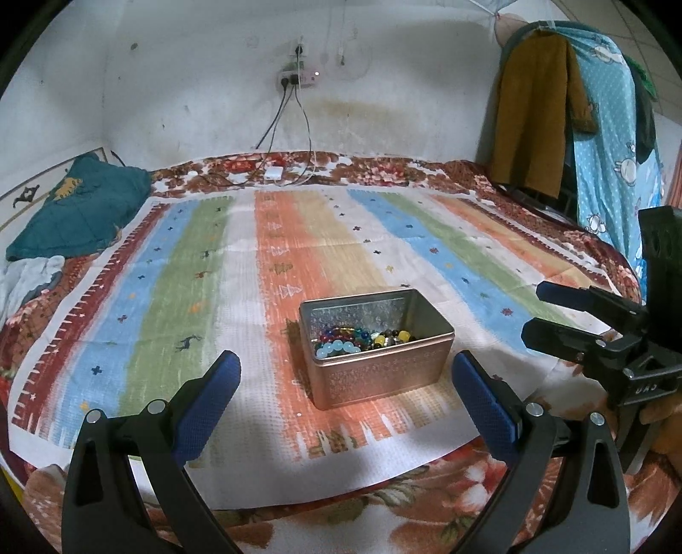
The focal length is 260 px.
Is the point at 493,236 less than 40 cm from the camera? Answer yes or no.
No.
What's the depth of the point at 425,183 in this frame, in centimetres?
111.5 cm.
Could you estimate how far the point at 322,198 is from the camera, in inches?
31.5 in.
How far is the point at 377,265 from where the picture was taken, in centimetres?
48.7 cm.
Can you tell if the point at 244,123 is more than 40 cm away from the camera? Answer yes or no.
Yes.
